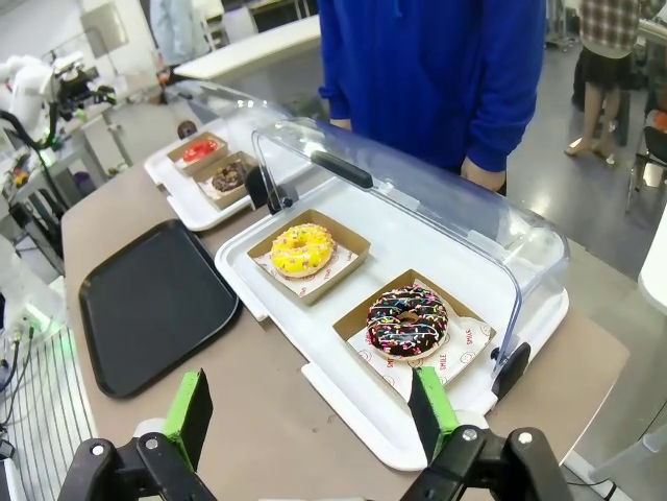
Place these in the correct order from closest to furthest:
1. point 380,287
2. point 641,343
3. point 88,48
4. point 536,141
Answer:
point 380,287, point 641,343, point 536,141, point 88,48

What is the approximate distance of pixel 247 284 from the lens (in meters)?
0.56

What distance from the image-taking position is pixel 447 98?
57.2cm

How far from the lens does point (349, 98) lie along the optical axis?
0.70 metres

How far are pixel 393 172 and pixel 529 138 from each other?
7.162 ft

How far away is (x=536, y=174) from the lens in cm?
181.8

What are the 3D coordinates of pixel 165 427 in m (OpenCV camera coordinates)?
(-0.049, 0.049, 0.094)

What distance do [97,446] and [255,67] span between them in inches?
64.67

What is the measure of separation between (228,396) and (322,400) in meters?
0.12

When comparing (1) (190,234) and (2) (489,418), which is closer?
(2) (489,418)

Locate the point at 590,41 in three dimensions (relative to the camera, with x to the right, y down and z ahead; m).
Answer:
(1.352, -1.142, 1.415)

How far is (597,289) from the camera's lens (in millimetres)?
1236

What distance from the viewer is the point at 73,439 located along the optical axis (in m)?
0.55

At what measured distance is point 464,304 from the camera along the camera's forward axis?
1.393 feet

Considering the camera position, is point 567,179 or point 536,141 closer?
point 567,179

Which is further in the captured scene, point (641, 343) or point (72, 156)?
point (72, 156)

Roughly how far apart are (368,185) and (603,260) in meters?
1.50

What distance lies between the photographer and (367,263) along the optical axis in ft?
1.78

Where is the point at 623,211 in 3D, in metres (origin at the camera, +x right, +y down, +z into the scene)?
(1.461, -0.235, 1.493)

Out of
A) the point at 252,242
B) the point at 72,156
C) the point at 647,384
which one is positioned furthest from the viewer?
the point at 72,156

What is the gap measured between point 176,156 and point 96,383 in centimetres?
65.5

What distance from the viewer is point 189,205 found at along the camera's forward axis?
0.76 metres

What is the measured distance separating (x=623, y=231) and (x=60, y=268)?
119.88 inches
